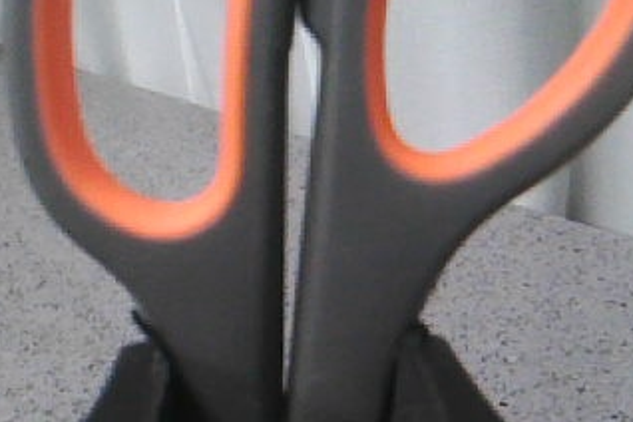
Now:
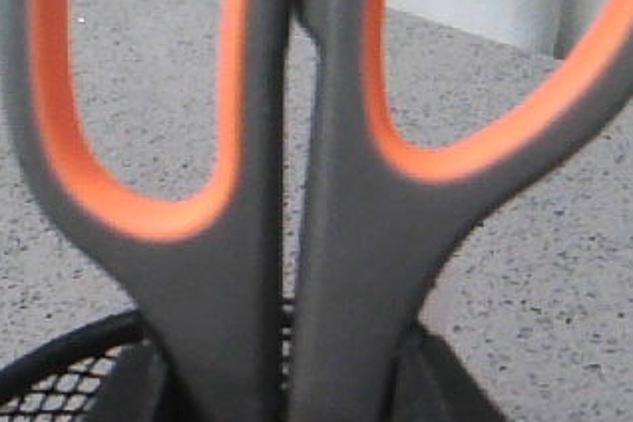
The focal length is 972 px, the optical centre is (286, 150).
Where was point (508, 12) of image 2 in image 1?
hidden
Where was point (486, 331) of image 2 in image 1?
out of view
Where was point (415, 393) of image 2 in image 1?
on the gripper
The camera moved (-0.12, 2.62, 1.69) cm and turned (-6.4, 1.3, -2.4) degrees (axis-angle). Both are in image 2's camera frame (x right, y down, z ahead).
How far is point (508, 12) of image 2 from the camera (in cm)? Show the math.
Match in image 1: hidden, so can't triangulate
Estimated depth: about 42.8 cm
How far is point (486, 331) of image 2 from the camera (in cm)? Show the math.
Match in image 1: out of view, so can't triangulate
Estimated depth: about 28.1 cm
